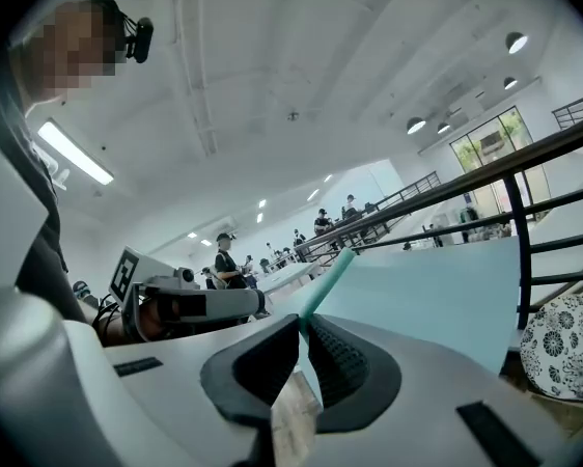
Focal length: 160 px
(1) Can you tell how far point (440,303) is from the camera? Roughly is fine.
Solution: 13 in
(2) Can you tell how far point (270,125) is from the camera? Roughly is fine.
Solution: 120 in
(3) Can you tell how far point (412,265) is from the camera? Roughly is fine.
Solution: 25 in
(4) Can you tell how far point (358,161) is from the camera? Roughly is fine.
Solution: 164 in
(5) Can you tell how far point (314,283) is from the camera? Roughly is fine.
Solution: 45 in
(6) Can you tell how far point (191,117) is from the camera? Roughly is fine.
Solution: 76 in
